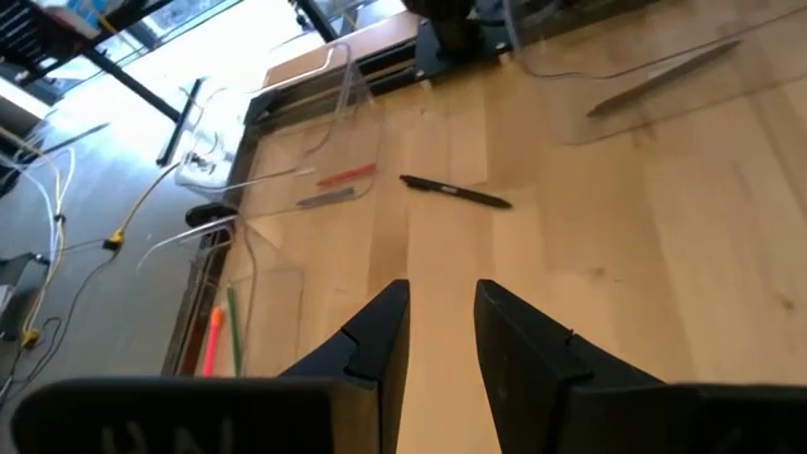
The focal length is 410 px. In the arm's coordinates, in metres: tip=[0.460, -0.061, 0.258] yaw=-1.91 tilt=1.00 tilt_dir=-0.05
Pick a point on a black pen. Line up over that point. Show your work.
Black pen: pixel (419, 183)
Spot straight below the gripper: (564, 431)
Offset right in the picture: about -0.105 m
Offset up in the picture: about 0.265 m
Picture right, in the arm's axes = (cos(yaw), sin(yaw)) = (cos(-1.91), sin(-1.91)) = (-0.333, -0.943)
Picture up, in the arm's axes = (-sin(yaw), cos(yaw)) = (0.943, -0.333)
Move = offset right * picture right + offset up * picture up = -0.105 * (-0.333, -0.943) + 0.265 * (0.943, -0.333) = (0.285, 0.011) m
New position = tip + move = (0.460, -0.061) + (0.285, 0.011) = (0.745, -0.050) m
Distance to move = sqrt(0.285^2 + 0.011^2) = 0.285 m
Lined up before the move (within 0.02 m)? 0.285 >= 0.02, so no
